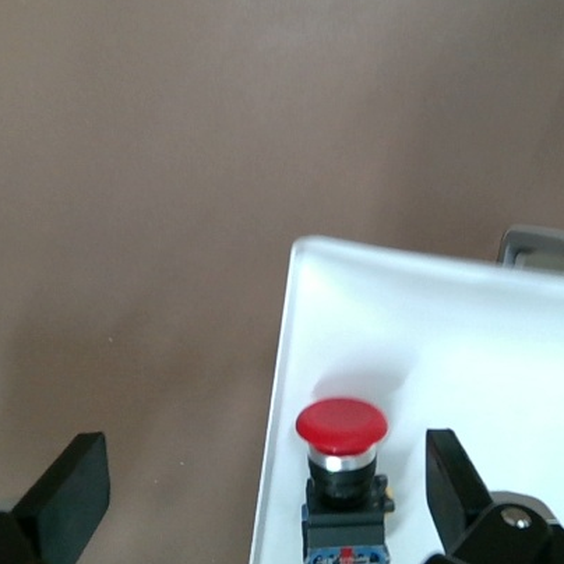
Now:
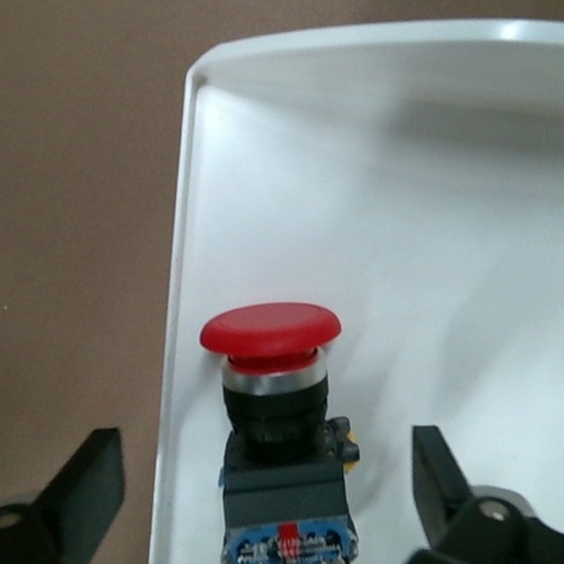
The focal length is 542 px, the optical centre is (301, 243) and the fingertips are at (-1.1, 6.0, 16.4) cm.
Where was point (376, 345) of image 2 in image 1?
[407, 429]
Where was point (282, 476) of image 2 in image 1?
[344, 518]
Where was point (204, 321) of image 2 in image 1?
[297, 412]
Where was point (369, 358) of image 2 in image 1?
[402, 437]
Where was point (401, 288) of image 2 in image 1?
[428, 393]
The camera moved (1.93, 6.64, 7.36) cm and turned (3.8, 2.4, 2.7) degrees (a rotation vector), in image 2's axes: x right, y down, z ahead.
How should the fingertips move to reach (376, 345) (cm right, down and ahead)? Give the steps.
Match in image 1: (407, 429)
Lens distortion: small
Without the rotation = (407, 429) rotated by (-3.8, -2.4, -2.7) degrees = (396, 464)
Shift in y = 464 - 345 = 119 px
Pixels from centre = 464 - 243 = 221 px
Depth = (focal length · move down - pixels from centre · move ahead) / shift = (542 · 6.64 - 221 · 7.36) / 119 = (3598.88 - 1626.56) / 119 = 1972.32 / 119 = 16.6 cm
Right of the camera = (x - centre x) · depth / focal length = (376 - 301) · 16.6 / 542 = 2.3 cm
Down from the camera = (y - centre y) · depth / focal length = (345 - 243) · 16.6 / 542 = 3.1 cm
From the fingertips = (right, down, depth) - fingertips = (2.3, 3.1, 16.6) - (-1.1, 6.0, 16.4) = (3.4, -2.9, 0.2) cm
Between the fingers? no
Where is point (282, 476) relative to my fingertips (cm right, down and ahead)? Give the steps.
Match in image 1: (344, 518)
Lens distortion: small
Without the rotation = (344, 518) rotated by (-3.8, -2.4, -2.7) degrees = (337, 562)
Shift in y = 562 - 476 = 86 px
Pixels from centre = 562 - 243 = 319 px
Depth = (focal length · move down - pixels from centre · move ahead) / shift = (542 · 6.64 - 319 · 7.36) / 86 = (3598.88 - 2347.84) / 86 = 1251.04 / 86 = 14.5 cm
Right of the camera = (x - centre x) · depth / focal length = (282 - 301) · 14.5 / 542 = -0.5 cm
Down from the camera = (y - centre y) · depth / focal length = (476 - 243) · 14.5 / 542 = 6.2 cm
From the fingertips = (right, down, depth) - fingertips = (-0.5, 6.2, 14.5) - (-1.1, 6.0, 16.4) = (0.6, 0.2, -1.9) cm
Between the fingers? yes
